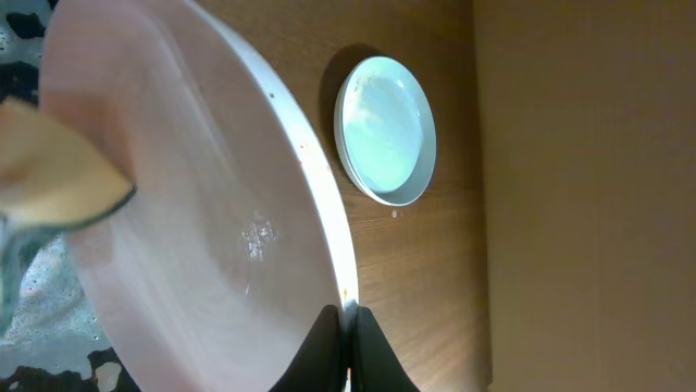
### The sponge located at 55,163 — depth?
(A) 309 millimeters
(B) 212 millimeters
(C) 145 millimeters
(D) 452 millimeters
(C) 145 millimeters

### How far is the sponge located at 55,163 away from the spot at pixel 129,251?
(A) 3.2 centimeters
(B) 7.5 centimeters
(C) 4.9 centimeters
(C) 4.9 centimeters

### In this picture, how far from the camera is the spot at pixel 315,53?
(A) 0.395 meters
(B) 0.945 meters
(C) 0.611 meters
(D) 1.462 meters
(A) 0.395 meters

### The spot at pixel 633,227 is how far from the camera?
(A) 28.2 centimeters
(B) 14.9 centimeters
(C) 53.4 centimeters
(C) 53.4 centimeters

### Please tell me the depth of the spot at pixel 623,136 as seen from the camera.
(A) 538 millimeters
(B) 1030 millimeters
(A) 538 millimeters

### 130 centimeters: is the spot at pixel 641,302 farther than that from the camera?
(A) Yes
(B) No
(B) No

